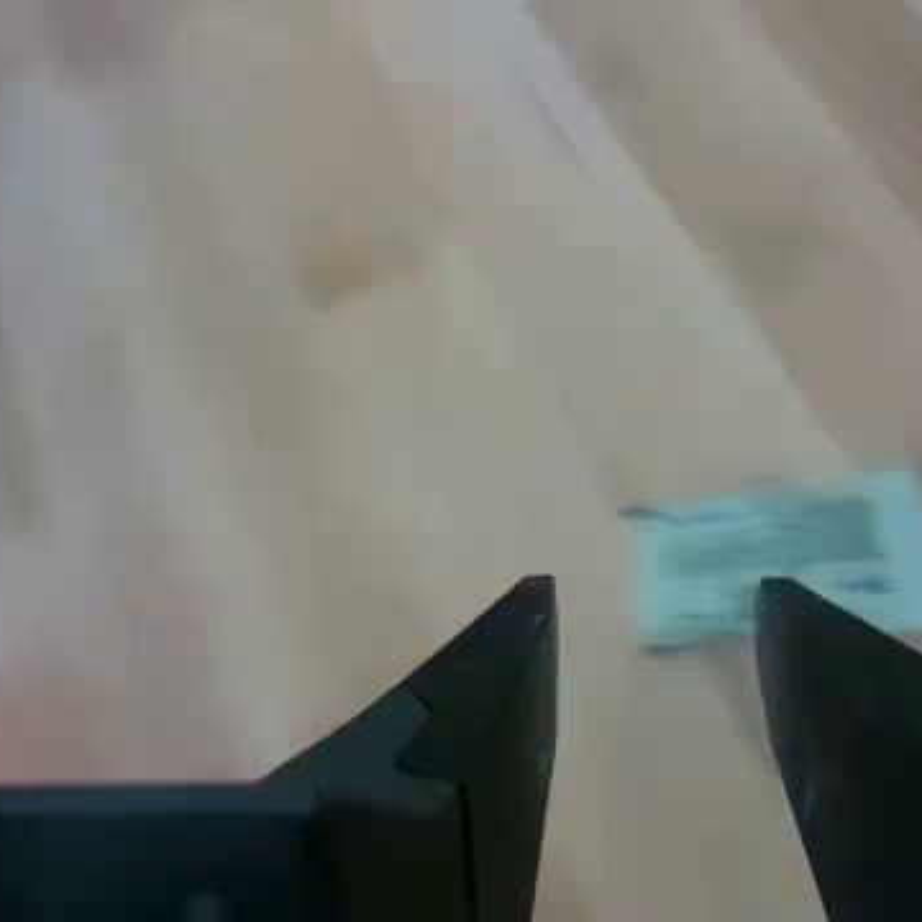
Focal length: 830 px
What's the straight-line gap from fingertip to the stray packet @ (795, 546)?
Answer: 64 mm.
